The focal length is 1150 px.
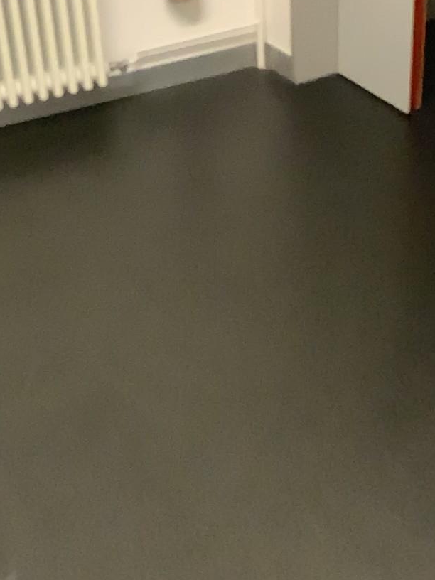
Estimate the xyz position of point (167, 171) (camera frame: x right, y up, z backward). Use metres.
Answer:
(-0.13, 0.32, -3.07)

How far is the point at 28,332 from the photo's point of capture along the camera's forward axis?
97.1 inches

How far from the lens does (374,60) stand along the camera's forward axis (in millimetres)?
3317

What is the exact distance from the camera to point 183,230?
2792mm

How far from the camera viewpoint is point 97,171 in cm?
309

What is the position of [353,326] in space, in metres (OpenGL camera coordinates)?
(0.28, -0.08, -2.41)

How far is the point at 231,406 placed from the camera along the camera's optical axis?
87.5 inches

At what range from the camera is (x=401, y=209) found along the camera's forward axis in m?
2.81

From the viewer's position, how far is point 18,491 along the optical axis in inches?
80.9

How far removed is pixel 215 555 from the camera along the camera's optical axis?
74.8 inches

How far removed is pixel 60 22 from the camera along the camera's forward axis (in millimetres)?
3183
